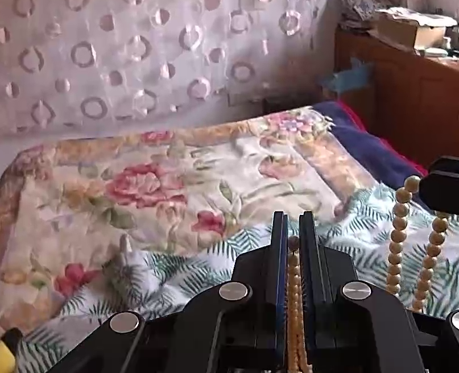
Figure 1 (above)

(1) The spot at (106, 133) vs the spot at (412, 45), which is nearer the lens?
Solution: the spot at (412, 45)
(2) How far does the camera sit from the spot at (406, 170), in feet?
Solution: 3.4 feet
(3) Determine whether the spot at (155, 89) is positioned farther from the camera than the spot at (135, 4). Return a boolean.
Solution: true
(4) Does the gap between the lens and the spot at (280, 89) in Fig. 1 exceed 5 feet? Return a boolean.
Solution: true
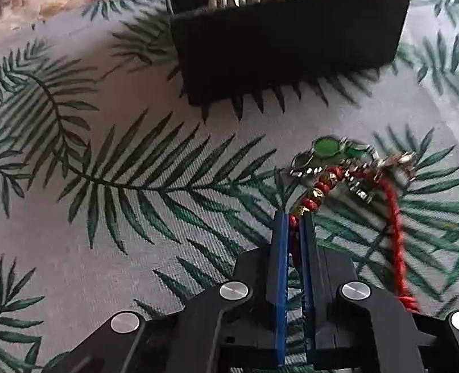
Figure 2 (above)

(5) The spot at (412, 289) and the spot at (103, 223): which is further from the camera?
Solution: the spot at (103, 223)
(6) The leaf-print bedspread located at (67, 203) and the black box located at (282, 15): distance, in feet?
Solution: 0.5 feet
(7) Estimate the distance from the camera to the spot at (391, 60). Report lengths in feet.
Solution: 0.6 feet
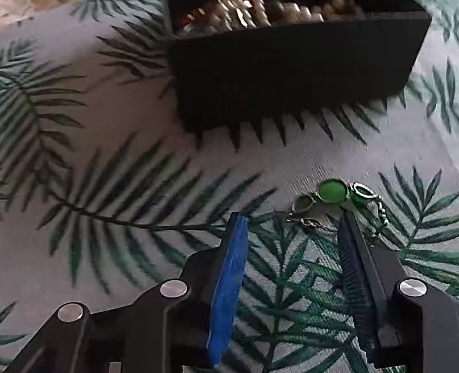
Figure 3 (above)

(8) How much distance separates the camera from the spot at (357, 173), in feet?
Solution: 0.5 feet
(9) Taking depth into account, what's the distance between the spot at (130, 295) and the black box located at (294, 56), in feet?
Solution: 0.4 feet
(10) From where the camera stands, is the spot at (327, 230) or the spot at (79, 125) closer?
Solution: the spot at (327, 230)
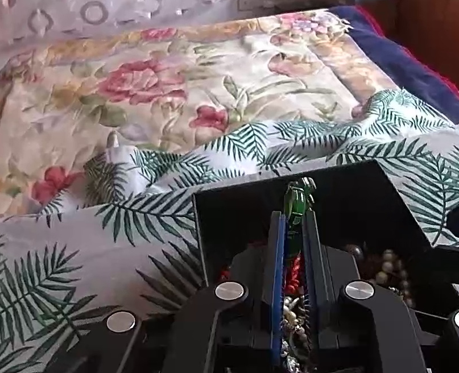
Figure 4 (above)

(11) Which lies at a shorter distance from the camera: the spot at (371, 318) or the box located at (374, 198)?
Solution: the spot at (371, 318)
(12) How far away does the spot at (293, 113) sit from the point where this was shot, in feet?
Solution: 2.7 feet
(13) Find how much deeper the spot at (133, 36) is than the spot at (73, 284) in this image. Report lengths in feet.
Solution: 3.1 feet
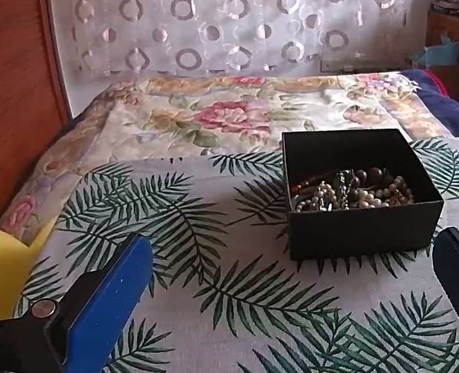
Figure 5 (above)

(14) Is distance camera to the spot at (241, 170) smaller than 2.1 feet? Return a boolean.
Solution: true
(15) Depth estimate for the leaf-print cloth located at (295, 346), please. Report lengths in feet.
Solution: 0.7 feet
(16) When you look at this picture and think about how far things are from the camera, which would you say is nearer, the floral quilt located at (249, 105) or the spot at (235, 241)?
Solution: the spot at (235, 241)
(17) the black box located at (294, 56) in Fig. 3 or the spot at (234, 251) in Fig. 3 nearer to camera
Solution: the spot at (234, 251) in Fig. 3
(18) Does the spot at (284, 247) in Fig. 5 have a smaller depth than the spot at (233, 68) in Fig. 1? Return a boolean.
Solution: true
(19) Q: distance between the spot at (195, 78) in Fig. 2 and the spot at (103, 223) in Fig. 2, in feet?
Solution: 0.3 feet
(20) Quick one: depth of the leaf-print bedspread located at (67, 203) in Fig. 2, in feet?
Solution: 0.5 feet
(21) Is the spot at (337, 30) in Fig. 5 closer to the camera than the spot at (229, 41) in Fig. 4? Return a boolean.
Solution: false
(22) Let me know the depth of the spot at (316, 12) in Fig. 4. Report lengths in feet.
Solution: 4.1 feet
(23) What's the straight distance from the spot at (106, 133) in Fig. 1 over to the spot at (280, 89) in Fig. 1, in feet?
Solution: 3.7 feet
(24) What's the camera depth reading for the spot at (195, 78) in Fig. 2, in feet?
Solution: 0.5 feet
